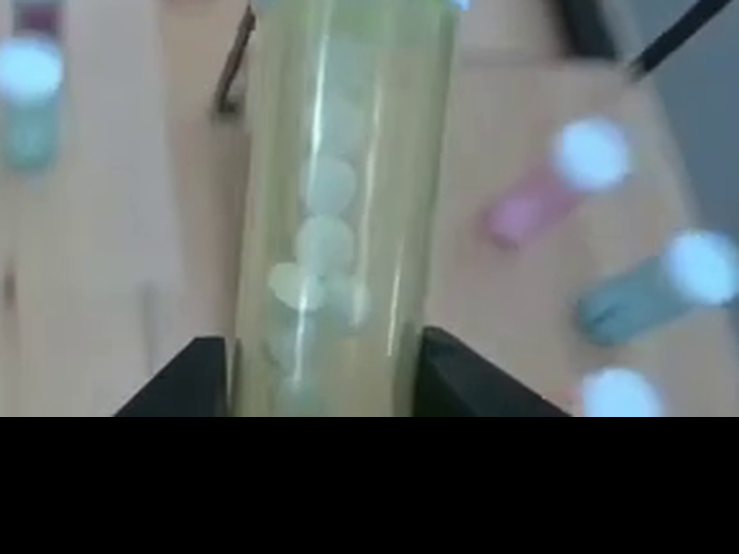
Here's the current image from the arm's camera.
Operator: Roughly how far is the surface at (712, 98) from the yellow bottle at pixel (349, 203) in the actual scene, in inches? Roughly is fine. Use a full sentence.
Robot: Between the surface at (712, 98) and the yellow bottle at pixel (349, 203), the distance is 73 in.
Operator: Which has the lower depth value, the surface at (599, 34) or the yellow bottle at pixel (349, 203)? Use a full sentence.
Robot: Between the yellow bottle at pixel (349, 203) and the surface at (599, 34), the nearer to the camera turns out to be the yellow bottle at pixel (349, 203).
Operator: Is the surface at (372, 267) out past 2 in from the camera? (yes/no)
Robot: yes
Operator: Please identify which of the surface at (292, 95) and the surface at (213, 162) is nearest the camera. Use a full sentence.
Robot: Measured from the camera, the closer of the surface at (292, 95) and the surface at (213, 162) is the surface at (292, 95).
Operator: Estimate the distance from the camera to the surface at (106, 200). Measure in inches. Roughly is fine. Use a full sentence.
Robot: Judging by eye, the surface at (106, 200) is 14 in from the camera.
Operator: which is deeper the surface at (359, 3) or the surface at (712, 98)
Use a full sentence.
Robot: Seen from the camera, of the surface at (359, 3) and the surface at (712, 98) the further one is the surface at (712, 98).
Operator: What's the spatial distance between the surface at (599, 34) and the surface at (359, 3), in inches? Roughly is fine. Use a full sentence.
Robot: distance from the surface at (599, 34) to the surface at (359, 3) is roughly 16 in
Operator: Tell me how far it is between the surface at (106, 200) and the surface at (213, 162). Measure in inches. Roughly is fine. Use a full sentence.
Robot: The segment joining the surface at (106, 200) and the surface at (213, 162) has a length of 2 in.
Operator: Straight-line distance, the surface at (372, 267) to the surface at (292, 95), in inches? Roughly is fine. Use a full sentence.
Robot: The Euclidean distance from the surface at (372, 267) to the surface at (292, 95) measures 1 in.
